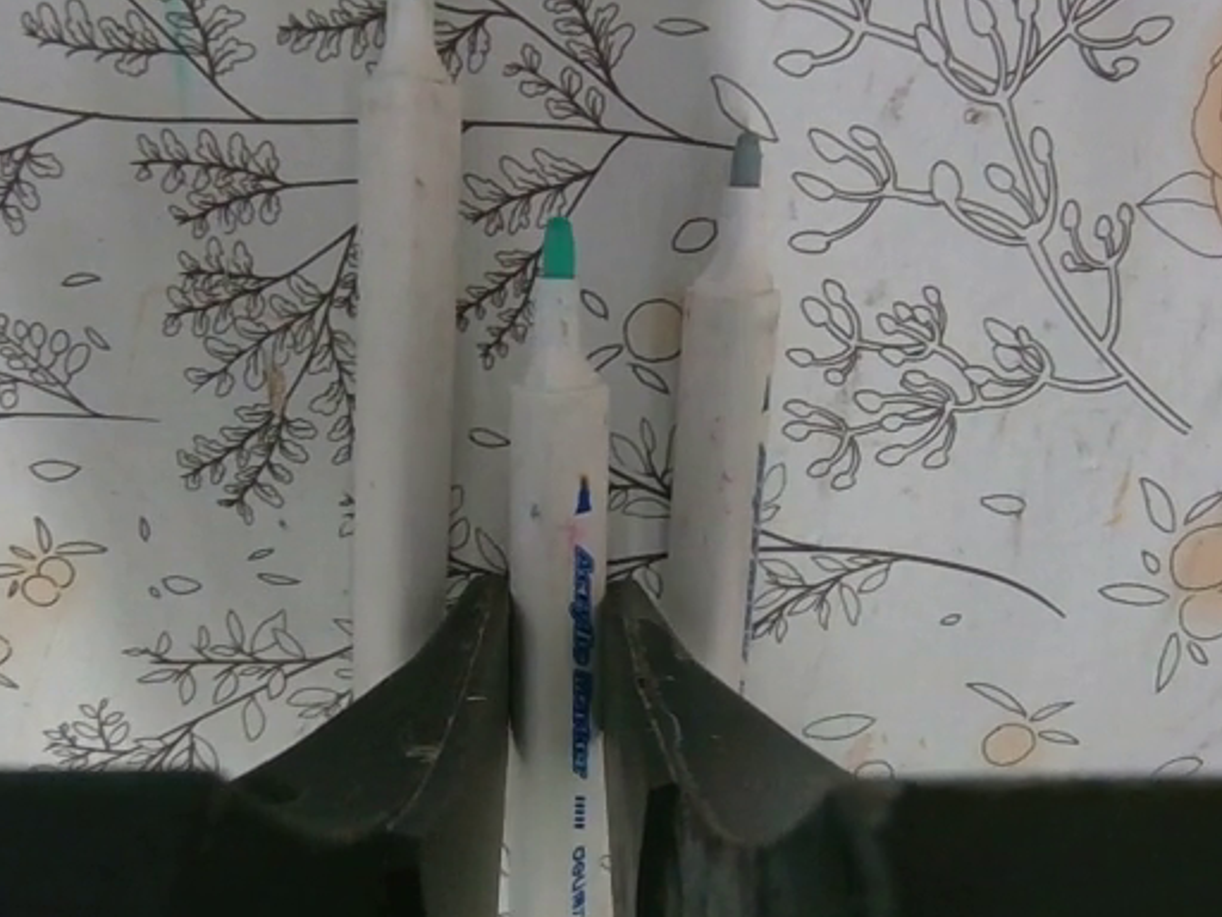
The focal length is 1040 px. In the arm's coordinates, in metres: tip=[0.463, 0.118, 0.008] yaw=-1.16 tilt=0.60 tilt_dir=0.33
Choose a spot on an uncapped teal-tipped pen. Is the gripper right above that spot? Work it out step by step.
Uncapped teal-tipped pen: pixel (559, 454)
Where the gripper would land: (558, 604)
Error right in the image ≈ 0.000 m
Error up in the image ≈ 0.025 m
Image right, in the arm's axes = (cos(yaw), sin(yaw)) = (cos(-1.16), sin(-1.16)) = (0.399, -0.917)
Image up, in the arm's axes = (-sin(yaw), cos(yaw)) = (0.917, 0.399)
Move = error right × image right + error up × image up = 0.000 × (0.399, -0.917) + 0.025 × (0.917, 0.399) = (0.023, 0.010) m
Goal = tip + move = (0.463, 0.118) + (0.023, 0.010) = (0.486, 0.128) m
Length of the move = √(0.023² + 0.010²) = 0.025 m
Lined up (within 0.02 m)? 0.025 ≥ 0.02, so no
